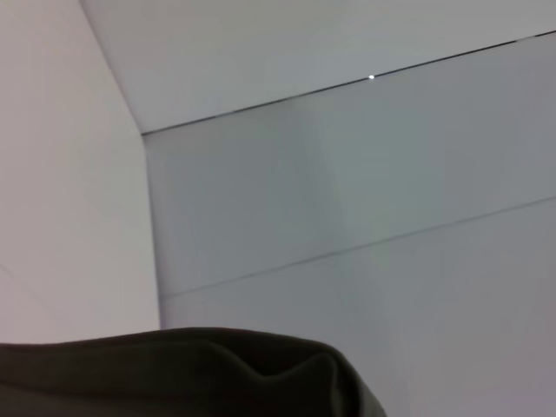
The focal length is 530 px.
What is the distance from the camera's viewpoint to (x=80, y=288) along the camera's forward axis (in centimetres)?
57.3

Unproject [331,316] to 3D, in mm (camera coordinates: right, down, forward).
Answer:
(96, 169, 863)

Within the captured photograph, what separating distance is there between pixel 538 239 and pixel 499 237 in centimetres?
6.2

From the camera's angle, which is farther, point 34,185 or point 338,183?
point 338,183

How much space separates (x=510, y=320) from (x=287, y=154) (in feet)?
1.650

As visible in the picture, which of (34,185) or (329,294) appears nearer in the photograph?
(34,185)

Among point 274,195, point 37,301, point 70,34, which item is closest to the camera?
point 37,301

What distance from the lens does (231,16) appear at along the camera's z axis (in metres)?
0.968

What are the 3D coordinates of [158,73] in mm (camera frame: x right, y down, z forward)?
(-219, -269, 1026)

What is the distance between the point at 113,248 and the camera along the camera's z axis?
0.732 meters

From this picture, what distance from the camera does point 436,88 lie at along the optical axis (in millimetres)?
1141

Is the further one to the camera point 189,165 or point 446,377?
point 189,165

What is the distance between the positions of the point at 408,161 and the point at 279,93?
12.41 inches

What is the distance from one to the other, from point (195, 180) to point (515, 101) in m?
0.675

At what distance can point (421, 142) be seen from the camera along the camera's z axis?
41.64 inches

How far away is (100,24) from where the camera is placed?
91.9 cm

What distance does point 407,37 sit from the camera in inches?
44.06

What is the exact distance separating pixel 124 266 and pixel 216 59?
1.554ft

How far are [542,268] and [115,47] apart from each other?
2.713ft

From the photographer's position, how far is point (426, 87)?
3.756 ft

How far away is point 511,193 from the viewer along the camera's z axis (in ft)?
3.171

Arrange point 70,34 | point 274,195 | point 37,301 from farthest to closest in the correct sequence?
point 274,195 > point 70,34 > point 37,301

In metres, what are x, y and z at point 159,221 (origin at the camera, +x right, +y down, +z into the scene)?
(-0.216, 0.016, 1.014)
